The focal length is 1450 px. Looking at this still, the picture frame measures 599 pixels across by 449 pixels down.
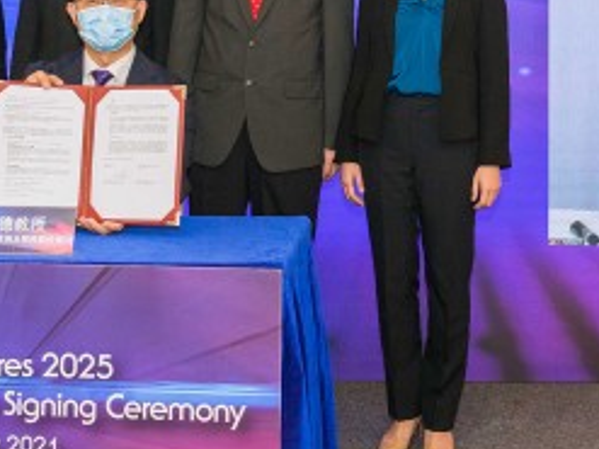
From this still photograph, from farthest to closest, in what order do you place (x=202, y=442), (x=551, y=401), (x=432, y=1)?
(x=551, y=401) → (x=432, y=1) → (x=202, y=442)

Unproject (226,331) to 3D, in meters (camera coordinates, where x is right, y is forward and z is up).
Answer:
(-0.13, 2.70, -0.20)

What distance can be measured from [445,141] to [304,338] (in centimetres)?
99

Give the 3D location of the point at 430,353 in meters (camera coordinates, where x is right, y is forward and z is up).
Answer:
(0.35, 3.89, -0.34)

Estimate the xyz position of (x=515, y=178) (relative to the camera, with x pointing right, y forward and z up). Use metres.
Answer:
(0.71, 4.77, 0.15)

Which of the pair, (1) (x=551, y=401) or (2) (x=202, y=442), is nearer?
(2) (x=202, y=442)

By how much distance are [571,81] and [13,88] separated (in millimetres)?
2340

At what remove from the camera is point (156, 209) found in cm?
297

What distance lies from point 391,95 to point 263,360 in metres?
1.26

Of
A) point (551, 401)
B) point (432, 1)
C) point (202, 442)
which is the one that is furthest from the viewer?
point (551, 401)

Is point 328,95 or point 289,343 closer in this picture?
point 289,343

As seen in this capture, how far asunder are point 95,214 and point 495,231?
2119mm

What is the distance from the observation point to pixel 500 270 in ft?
15.8

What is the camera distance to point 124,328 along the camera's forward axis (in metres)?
2.72

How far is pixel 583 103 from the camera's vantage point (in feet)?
15.6

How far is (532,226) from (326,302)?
2.39 ft

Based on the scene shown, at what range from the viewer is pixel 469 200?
149 inches

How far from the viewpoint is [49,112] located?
291 cm

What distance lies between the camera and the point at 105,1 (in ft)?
10.9

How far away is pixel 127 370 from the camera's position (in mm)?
2727

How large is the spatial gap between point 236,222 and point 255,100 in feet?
2.35

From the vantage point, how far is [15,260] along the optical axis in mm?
2744

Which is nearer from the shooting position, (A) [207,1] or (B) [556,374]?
(A) [207,1]
